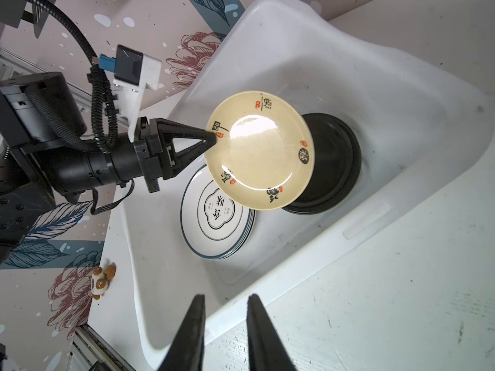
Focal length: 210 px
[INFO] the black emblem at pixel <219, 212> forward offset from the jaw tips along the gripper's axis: 284 mm
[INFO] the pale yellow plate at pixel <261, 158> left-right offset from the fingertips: right 53 mm
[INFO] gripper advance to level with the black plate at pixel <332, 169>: 223 mm
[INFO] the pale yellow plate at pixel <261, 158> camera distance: 289 mm
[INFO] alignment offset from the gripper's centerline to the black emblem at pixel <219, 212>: left 8 mm, down 146 mm
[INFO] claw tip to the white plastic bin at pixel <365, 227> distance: 132 mm
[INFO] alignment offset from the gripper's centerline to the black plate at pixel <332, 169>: right 161 mm, down 33 mm
